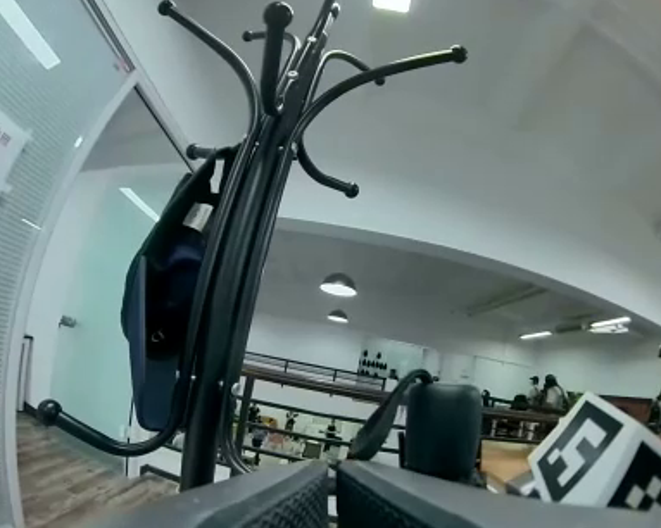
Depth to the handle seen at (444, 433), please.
4.2 inches

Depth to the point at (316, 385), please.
72.8 inches

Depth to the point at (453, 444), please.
4.1 inches

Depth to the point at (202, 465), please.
6.4 inches

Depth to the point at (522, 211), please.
81.4 inches

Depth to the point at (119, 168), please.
76.8 inches

